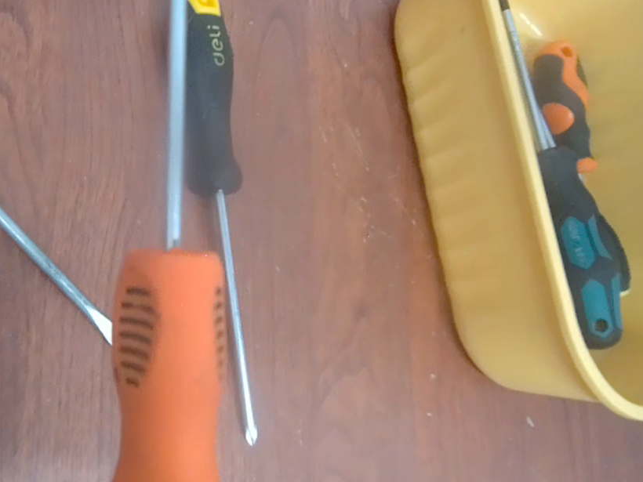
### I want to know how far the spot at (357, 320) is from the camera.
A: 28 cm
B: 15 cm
A

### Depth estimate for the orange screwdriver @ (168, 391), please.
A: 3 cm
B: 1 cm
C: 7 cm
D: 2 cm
C

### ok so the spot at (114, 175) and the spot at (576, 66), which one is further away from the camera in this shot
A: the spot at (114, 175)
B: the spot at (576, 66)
B

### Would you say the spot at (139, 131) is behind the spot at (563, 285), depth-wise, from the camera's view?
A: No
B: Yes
A

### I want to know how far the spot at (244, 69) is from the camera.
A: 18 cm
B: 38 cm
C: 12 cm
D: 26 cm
D

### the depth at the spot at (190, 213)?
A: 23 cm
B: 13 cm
A

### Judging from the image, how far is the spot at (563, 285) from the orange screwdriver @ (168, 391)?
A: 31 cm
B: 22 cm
B

